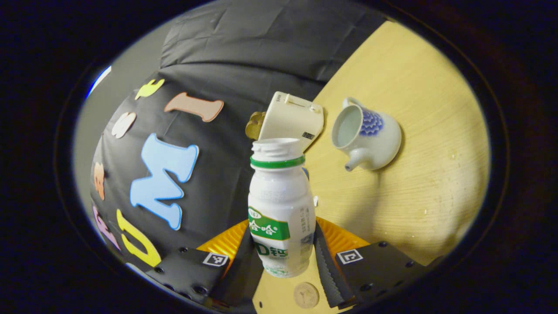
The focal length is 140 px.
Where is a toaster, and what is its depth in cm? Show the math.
Pixel: (292, 122)
Opposite edges: (265, 114), (322, 130)
Size in pixels = sqrt((322 - 265)**2 + (130 - 114)**2) = 59 px
Actual size ~ 16.2 cm
Distance = focal length * actual size / size in pixels = 140 * 16.2 / 59 = 38.4 cm
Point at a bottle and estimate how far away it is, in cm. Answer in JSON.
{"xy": [281, 205], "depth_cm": 8.7}
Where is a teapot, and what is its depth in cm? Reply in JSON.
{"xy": [366, 135], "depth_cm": 12.2}
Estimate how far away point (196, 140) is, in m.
0.50
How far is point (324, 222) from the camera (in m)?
0.12
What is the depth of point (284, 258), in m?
0.09
